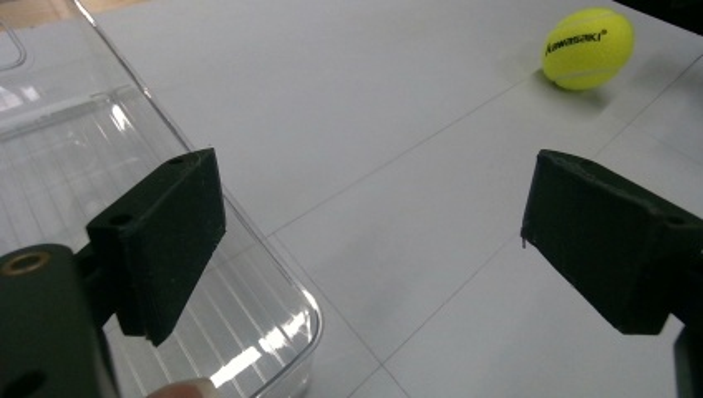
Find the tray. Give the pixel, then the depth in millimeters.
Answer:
(73, 158), 218 millimeters

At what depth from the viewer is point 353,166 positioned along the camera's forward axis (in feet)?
0.80

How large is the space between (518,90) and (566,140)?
6.6 centimetres

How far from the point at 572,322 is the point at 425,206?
10.2cm

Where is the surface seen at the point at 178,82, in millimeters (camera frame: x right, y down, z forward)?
(-133, -90, 275)

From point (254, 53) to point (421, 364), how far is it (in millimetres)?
274

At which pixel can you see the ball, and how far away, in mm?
[589,47], 289 mm

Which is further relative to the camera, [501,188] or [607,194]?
[501,188]

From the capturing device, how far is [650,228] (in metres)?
0.06

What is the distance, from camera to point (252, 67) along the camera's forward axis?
0.30 m

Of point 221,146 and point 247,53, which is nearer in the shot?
point 221,146

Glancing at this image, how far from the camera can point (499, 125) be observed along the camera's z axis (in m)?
0.29

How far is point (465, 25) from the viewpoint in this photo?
0.39 meters

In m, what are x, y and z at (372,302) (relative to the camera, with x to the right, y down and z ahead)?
(0.011, 0.054, 0.187)

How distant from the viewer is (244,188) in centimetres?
22.1

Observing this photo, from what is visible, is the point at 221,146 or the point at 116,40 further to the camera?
the point at 116,40

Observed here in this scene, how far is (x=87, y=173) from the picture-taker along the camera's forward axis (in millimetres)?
213

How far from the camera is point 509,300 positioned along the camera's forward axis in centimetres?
19.7

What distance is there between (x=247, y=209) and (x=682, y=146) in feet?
1.17
